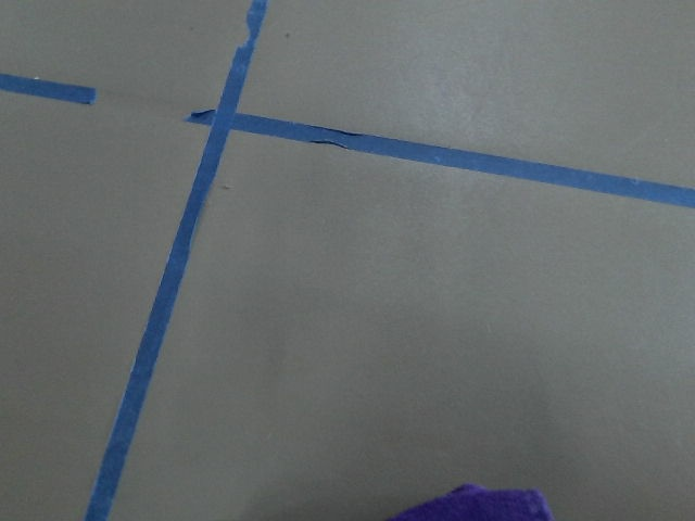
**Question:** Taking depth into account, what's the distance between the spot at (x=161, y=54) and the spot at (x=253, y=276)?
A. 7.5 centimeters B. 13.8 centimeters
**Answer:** B

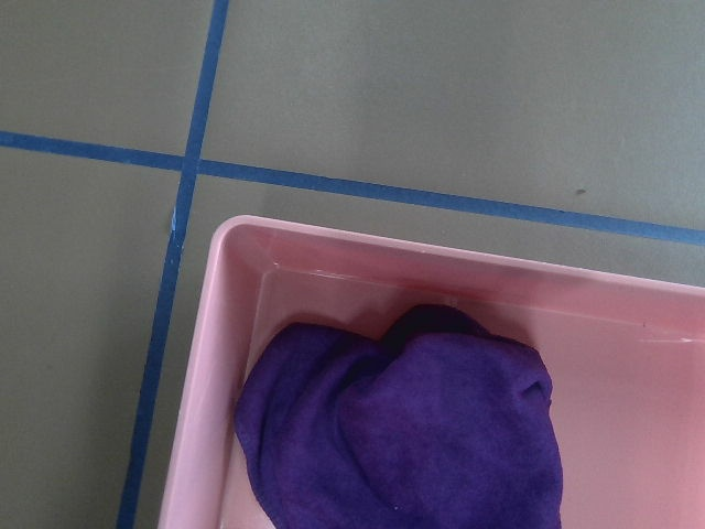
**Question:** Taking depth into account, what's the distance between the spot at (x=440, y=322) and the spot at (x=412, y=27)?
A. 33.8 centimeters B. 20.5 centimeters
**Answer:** B

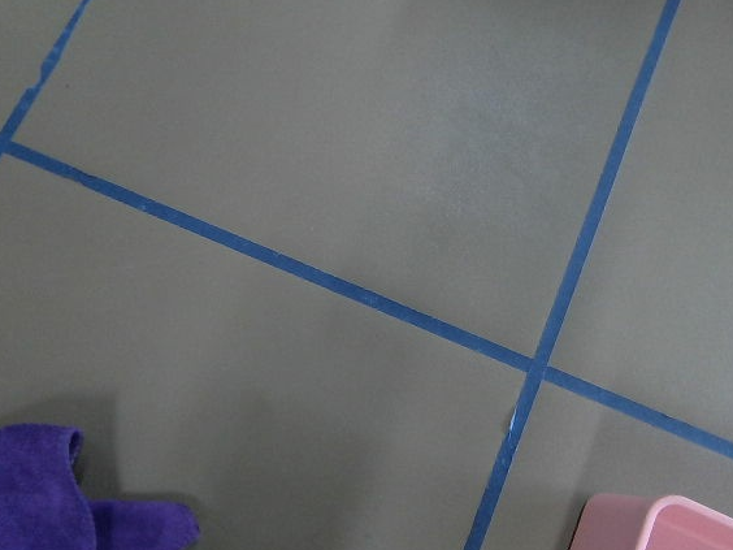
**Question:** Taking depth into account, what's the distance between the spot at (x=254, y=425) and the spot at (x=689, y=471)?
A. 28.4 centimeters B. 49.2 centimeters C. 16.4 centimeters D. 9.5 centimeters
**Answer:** A

